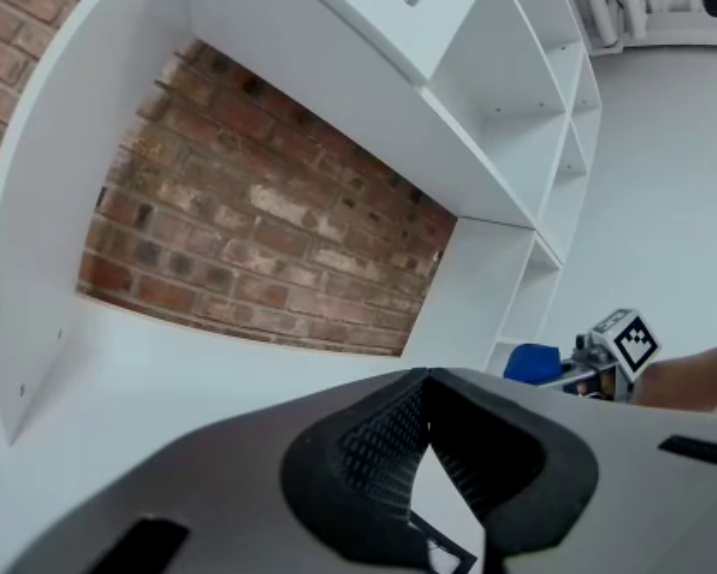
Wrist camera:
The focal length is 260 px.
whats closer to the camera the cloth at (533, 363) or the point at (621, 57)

the cloth at (533, 363)

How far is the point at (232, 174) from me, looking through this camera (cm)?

44.0cm

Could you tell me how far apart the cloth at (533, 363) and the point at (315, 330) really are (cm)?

48.4cm

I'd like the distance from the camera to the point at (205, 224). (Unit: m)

0.450m

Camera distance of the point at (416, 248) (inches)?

28.1in

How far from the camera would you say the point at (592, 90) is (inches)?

18.7in

